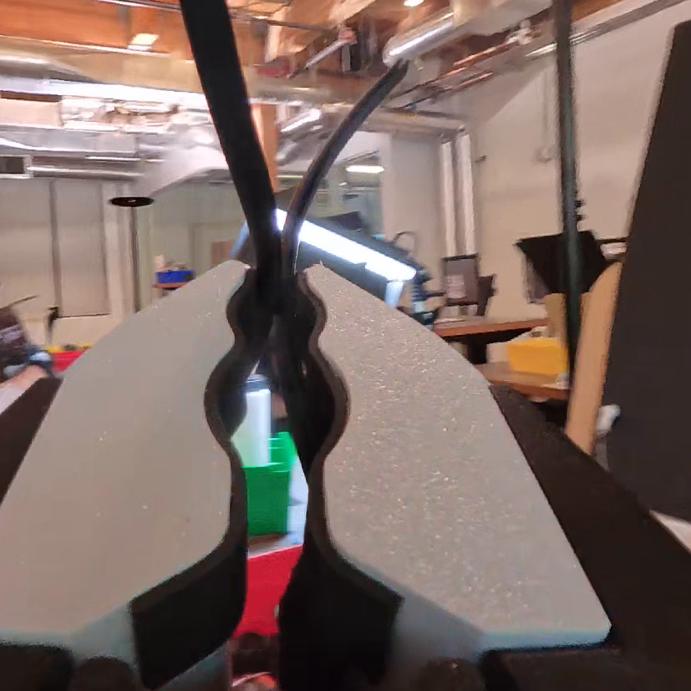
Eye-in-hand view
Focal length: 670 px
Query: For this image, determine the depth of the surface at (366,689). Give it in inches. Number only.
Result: 14.5
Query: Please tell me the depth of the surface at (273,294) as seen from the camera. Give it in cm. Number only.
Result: 12.4
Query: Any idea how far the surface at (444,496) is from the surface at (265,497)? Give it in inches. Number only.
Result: 35.4
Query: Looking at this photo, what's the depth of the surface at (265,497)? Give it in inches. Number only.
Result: 37.4
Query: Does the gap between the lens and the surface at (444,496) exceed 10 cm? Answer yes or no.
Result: No
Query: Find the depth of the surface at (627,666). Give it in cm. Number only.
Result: 6.6
